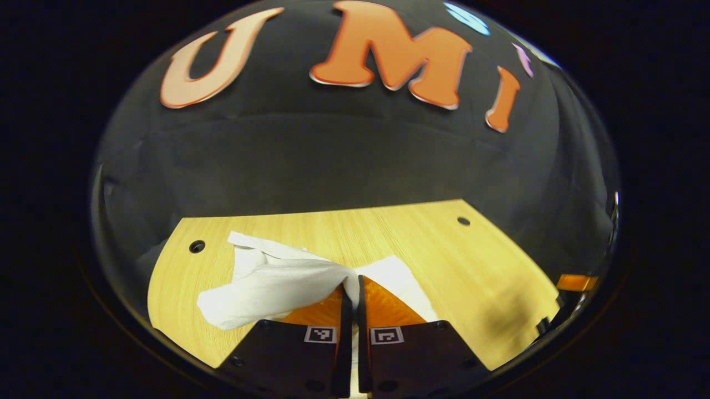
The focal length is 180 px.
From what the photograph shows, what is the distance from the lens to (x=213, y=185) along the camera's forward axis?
0.343 m

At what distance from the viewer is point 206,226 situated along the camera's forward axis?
1.277ft

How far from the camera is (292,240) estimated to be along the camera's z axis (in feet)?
1.334
